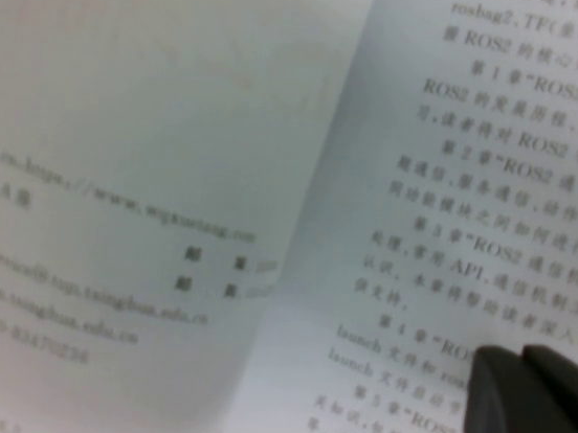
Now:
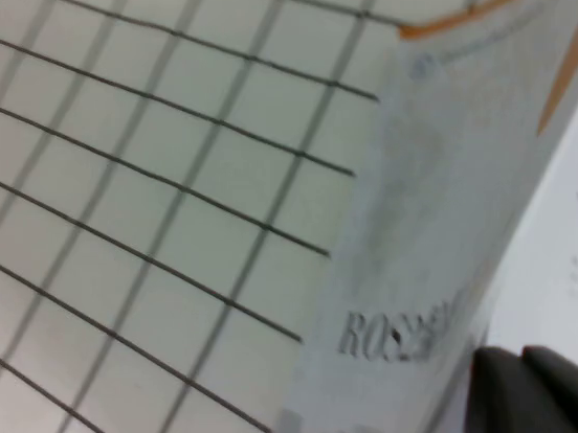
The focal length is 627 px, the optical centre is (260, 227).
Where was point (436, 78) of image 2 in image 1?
out of view
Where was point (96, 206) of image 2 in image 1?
out of view
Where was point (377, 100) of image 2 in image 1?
out of view
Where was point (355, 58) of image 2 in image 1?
out of view
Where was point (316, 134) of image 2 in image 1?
out of view
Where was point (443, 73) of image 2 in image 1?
out of view
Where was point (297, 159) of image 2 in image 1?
out of view
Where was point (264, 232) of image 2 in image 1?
out of view
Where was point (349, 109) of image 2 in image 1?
out of view
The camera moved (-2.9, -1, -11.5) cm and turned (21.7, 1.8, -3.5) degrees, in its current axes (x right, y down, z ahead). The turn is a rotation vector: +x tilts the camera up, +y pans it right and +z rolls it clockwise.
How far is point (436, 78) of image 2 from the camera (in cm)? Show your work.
Match in image 1: out of view, so can't triangulate
Depth ≈ 28.9 cm
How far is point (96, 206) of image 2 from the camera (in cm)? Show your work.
Match in image 1: out of view, so can't triangulate
Depth ≈ 33.8 cm
